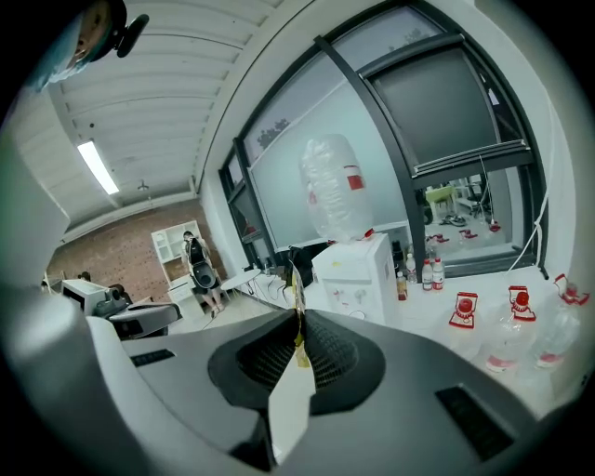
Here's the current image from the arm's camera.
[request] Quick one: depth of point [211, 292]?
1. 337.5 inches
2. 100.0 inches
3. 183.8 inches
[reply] 2. 100.0 inches
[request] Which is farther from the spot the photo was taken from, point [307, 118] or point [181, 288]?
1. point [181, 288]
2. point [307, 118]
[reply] 1. point [181, 288]
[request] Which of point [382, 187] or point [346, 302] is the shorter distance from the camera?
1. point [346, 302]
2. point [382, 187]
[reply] 1. point [346, 302]
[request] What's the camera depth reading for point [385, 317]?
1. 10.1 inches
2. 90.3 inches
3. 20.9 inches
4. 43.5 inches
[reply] 3. 20.9 inches
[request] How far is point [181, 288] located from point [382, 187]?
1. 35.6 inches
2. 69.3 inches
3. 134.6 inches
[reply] 3. 134.6 inches
